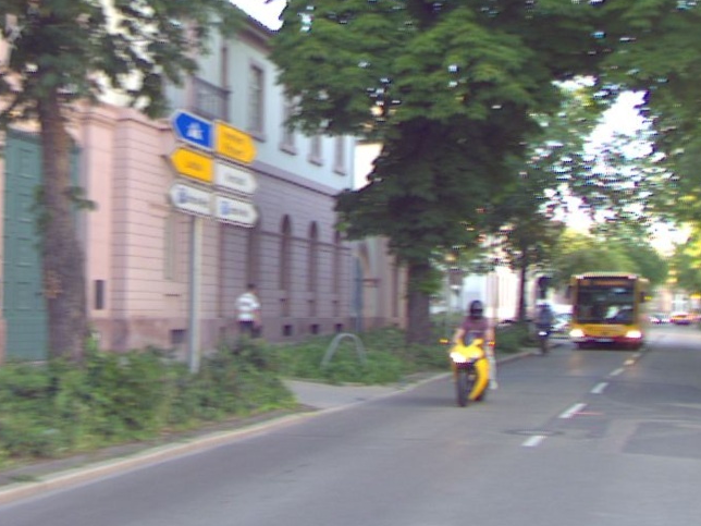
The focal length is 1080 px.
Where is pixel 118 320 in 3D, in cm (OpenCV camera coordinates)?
(-517, 123, 2392)

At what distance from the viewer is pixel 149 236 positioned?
25.1 metres

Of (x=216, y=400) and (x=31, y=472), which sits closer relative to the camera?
(x=31, y=472)

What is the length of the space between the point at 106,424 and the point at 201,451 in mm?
1071

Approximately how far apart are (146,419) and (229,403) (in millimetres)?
3101

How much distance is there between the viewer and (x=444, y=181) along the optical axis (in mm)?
27654

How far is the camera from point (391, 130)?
25.4 m

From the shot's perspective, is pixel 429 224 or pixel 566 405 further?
pixel 429 224

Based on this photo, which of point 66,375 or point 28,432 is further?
point 66,375

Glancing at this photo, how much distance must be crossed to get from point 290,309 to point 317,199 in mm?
4477

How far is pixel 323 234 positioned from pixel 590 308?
13341mm

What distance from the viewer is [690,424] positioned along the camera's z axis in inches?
616

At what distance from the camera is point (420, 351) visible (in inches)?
1089

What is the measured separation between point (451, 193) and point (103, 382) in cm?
1746

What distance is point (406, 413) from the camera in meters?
15.8

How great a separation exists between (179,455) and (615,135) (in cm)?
4038

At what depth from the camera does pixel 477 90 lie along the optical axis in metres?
24.8

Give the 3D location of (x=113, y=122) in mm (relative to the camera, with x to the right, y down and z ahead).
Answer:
(-5291, -3094, 24138)

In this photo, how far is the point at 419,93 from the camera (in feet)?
80.8

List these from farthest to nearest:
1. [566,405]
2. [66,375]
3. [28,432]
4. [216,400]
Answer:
[566,405] → [216,400] → [66,375] → [28,432]

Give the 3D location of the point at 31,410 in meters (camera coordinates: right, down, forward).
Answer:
(-3.27, 1.48, 10.84)

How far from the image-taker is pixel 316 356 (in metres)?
23.0

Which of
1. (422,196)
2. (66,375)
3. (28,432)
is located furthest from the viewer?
(422,196)
